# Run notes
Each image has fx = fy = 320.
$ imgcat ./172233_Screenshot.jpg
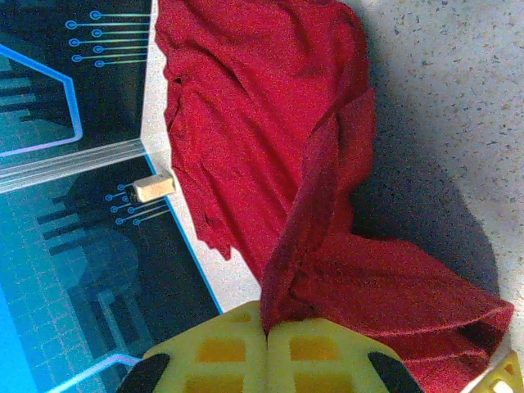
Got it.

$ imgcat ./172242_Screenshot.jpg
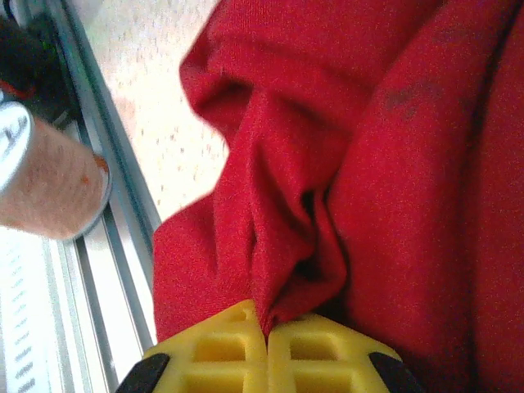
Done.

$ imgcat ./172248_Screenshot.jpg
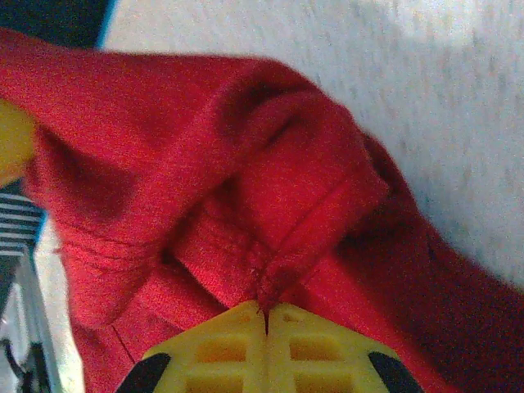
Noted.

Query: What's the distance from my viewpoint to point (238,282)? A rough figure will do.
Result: About 95 millimeters.
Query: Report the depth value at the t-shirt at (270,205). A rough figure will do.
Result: About 91 millimeters.
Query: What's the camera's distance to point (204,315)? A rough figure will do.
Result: About 120 millimeters.
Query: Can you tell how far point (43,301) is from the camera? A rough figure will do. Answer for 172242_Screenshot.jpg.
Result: About 220 millimeters.
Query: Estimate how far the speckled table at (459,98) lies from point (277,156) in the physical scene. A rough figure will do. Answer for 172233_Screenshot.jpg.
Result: About 198 millimeters.
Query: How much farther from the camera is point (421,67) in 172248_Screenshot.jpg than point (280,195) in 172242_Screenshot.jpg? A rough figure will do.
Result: 43 millimeters.
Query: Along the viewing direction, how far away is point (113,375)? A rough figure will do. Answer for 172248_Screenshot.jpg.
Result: About 256 millimeters.
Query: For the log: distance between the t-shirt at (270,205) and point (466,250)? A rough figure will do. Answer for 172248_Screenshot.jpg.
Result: About 76 millimeters.
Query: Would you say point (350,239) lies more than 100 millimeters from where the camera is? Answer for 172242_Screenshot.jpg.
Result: No.
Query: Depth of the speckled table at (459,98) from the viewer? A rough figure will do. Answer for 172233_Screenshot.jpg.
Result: About 204 millimeters.
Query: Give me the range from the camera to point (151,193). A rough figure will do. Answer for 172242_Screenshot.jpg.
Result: About 212 millimeters.
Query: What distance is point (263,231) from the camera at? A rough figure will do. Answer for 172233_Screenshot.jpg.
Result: About 463 millimeters.
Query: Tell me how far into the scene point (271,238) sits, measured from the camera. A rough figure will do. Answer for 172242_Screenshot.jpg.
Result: About 80 millimeters.
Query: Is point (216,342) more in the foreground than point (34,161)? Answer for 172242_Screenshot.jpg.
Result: Yes.
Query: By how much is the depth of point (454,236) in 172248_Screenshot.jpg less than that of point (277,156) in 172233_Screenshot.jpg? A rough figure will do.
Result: 252 millimeters.
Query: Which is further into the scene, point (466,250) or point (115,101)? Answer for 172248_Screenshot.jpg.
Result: Point (466,250).
